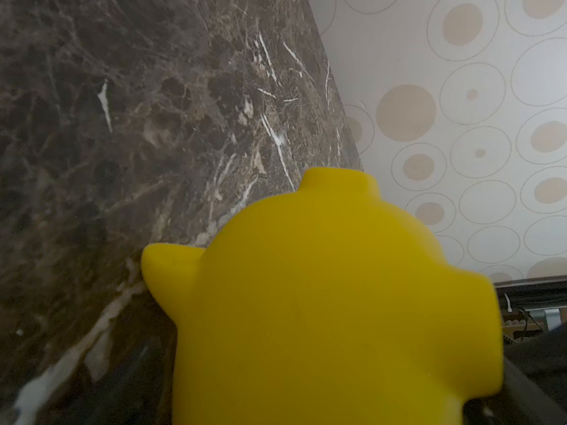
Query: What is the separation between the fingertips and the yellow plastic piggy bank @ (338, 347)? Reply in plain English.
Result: The separation between the fingertips and the yellow plastic piggy bank @ (338, 347) measures 0.7 in.
